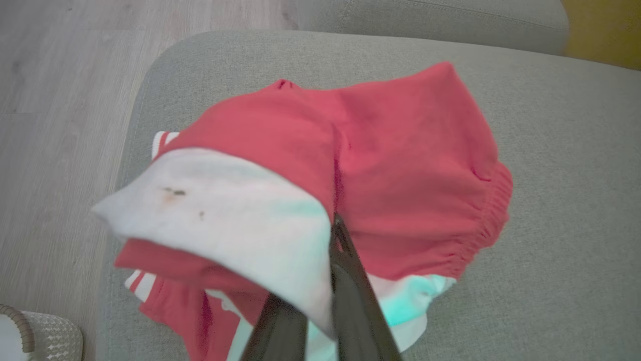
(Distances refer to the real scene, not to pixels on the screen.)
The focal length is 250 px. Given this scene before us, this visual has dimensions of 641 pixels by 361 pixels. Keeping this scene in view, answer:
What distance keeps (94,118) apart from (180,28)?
42.8 centimetres

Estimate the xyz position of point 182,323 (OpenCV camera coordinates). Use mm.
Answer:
(-81, 84, 146)

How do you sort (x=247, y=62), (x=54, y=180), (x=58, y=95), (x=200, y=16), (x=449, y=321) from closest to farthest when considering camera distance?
(x=449, y=321) < (x=247, y=62) < (x=54, y=180) < (x=58, y=95) < (x=200, y=16)

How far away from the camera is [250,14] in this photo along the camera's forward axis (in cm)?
95.3

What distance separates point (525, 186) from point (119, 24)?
1.159m

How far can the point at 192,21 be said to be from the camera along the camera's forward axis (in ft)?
2.850

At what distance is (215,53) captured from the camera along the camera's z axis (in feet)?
1.090

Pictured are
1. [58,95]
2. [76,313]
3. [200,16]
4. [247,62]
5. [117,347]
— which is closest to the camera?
[117,347]

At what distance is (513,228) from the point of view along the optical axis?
0.910 ft

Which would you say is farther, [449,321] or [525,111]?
[525,111]

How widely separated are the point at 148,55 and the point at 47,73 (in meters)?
0.268

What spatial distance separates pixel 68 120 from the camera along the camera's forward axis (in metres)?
0.613

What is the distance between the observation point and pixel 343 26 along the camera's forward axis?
0.465 m

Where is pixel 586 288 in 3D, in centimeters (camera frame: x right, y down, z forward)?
(29.6, 12.0, 26.5)

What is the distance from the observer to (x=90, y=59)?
712 mm

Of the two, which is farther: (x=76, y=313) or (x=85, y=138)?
(x=85, y=138)

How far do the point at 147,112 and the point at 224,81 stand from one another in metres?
0.094

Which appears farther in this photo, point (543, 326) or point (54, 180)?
point (54, 180)

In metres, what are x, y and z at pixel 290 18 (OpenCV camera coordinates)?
(-0.115, -0.625, 0.960)

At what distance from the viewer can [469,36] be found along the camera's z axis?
52.0 cm

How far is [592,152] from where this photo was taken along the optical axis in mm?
366

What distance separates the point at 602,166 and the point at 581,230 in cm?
14.4
